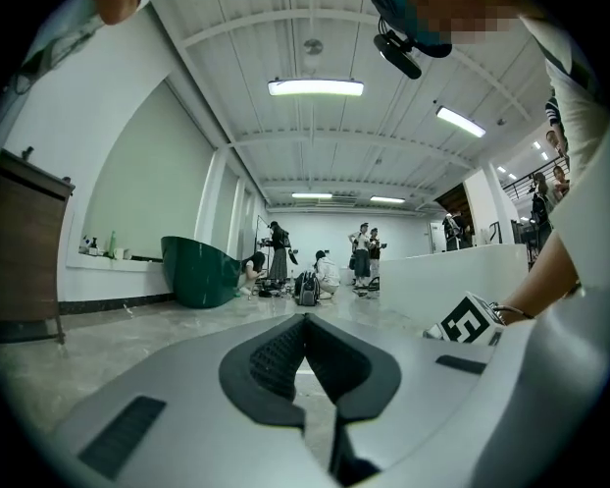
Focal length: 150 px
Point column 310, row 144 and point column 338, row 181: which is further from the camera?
Point column 338, row 181 is the more distant one.
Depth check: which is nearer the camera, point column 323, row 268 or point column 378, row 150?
Point column 323, row 268 is closest.
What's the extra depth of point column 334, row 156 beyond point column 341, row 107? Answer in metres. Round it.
It's 1.3 meters deeper.
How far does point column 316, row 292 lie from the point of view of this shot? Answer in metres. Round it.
About 1.9 meters from the camera.
